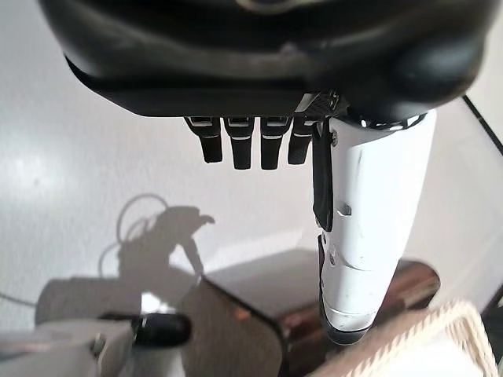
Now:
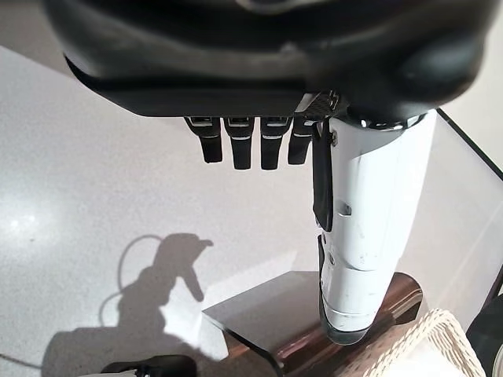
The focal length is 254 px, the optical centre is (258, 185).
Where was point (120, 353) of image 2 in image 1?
[116, 305]
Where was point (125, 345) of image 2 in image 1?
[122, 298]
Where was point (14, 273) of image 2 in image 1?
[16, 212]
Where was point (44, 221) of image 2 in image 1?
[50, 164]
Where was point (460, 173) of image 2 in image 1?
[483, 174]
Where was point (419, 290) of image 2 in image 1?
[435, 278]
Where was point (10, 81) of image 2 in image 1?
out of view
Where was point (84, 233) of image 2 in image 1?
[90, 182]
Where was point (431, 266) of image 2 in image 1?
[438, 263]
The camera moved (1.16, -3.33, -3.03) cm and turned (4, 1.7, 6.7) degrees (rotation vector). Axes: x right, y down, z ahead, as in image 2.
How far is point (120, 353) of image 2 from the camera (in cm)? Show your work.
Match in image 1: (116, 305)
Lens distortion: small
With the camera's turn undone = (116, 305) rotated by (-4, -1.7, -6.7) degrees = (117, 347)
Shift in y = 347 - 353 = -6 px, too small to triangulate
Depth by eye ≈ 50.1 cm
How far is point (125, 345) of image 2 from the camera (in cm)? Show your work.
Match in image 1: (122, 298)
Lens distortion: small
With the camera's turn undone = (122, 298) rotated by (-4, -1.7, -6.7) degrees = (123, 339)
Shift in y = 339 - 345 = -6 px, too small to triangulate
Depth by eye ≈ 50.8 cm
